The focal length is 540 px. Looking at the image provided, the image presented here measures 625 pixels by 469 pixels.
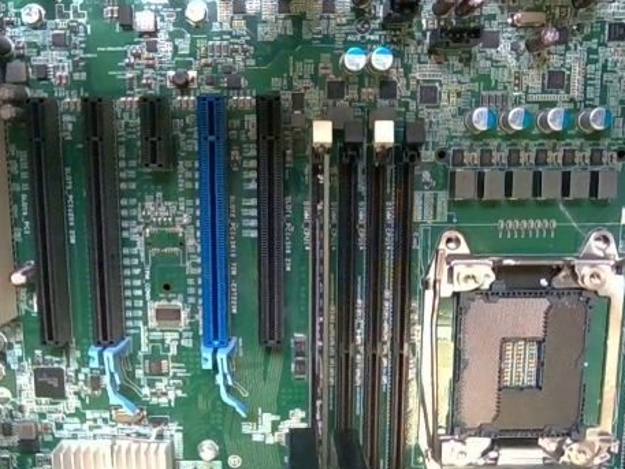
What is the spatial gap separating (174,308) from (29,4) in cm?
12.1

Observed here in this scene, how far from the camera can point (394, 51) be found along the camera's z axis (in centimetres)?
19.6

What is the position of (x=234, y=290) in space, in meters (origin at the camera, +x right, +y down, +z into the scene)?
(-0.030, 0.021, 0.203)

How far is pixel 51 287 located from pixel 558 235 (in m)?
0.19

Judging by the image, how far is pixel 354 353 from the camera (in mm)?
207

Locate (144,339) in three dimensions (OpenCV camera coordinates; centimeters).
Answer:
(-6.5, 4.1, 20.4)

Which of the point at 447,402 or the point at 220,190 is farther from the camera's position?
the point at 447,402

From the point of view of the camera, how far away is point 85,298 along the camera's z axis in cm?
20.0

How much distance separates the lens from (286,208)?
20.1 centimetres

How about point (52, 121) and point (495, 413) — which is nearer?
point (52, 121)

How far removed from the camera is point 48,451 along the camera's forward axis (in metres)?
0.21

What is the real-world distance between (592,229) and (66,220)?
0.648 ft

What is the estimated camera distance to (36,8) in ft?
0.61

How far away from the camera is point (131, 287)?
0.20 metres

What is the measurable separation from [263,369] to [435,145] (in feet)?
0.35

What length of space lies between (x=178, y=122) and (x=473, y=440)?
0.17m

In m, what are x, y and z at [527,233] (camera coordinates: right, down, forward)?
(0.080, 0.000, 0.206)

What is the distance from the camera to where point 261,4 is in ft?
0.63

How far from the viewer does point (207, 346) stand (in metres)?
0.19

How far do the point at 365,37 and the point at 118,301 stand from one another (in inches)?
5.23

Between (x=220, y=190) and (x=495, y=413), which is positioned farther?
(x=495, y=413)
